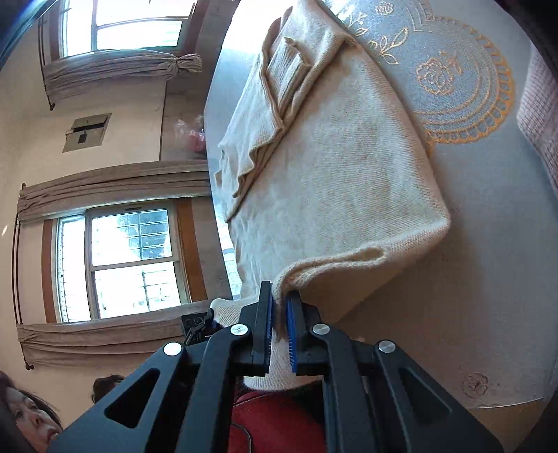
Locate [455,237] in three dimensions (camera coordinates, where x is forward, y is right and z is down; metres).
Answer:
(0.103, 0.118, 0.003)

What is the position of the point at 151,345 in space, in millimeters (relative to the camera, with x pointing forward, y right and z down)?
(1419, -1074, 970)

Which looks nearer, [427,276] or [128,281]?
[427,276]

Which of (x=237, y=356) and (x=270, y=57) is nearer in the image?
(x=237, y=356)

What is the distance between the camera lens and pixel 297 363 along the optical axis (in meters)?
0.068

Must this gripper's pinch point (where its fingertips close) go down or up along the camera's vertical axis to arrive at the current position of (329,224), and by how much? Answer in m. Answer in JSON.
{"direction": "up", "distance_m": 0.046}

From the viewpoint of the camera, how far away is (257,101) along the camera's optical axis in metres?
0.288

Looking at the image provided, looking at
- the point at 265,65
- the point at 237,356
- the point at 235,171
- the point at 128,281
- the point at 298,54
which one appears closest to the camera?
the point at 237,356

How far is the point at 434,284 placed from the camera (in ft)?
0.391

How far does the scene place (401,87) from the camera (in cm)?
11.3

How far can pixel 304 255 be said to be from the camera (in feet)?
0.876

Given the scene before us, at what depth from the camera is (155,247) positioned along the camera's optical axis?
2019mm

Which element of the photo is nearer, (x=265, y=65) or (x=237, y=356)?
(x=237, y=356)

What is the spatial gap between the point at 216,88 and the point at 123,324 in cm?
182.9

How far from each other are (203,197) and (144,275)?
1.049 meters

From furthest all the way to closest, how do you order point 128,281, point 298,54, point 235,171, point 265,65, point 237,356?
point 128,281, point 235,171, point 265,65, point 298,54, point 237,356

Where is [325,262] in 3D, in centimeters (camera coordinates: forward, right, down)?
(12.1, 2.9, 1.7)

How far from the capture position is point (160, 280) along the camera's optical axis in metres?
1.972

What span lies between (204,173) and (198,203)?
322 mm

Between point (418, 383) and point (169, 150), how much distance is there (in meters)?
2.612

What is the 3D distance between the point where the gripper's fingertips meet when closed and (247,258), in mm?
351

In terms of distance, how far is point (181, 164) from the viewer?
72.06 inches

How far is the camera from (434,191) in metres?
0.109

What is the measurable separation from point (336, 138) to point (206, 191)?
1.973 metres

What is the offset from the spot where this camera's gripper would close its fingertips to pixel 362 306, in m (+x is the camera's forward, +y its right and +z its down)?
(0.055, 0.082, 0.033)

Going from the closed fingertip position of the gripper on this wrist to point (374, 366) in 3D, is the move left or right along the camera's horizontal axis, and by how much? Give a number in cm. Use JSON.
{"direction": "right", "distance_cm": 3.7}

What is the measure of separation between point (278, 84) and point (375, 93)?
0.514 ft
